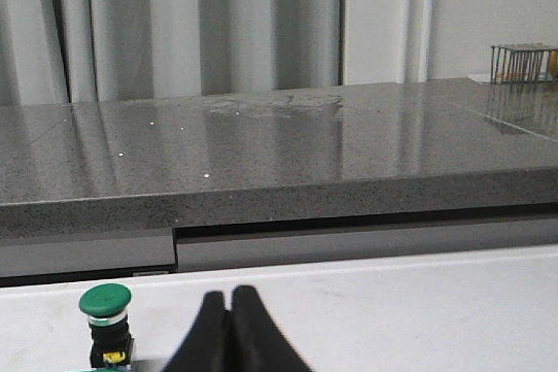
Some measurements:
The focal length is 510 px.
Query: Give the sideways direction in the photo in which the green button located at (106, 300) must be moved to align with the gripper.
Result: right
Query: Can you tell me whether moving the gripper 4 inches forward would bring its fingertips beyond the green button located at (106, 300)?
Result: nope
